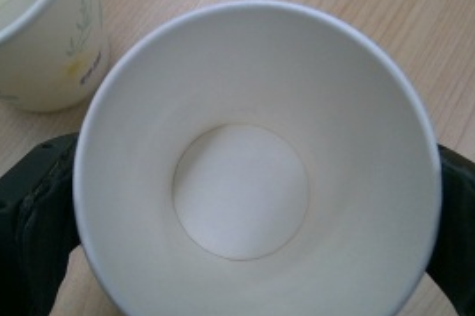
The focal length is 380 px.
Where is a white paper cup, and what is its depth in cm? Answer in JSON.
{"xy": [246, 195], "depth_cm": 13.1}
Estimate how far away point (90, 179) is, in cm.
8.0
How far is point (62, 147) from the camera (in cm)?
8.6
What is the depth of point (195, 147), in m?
0.136
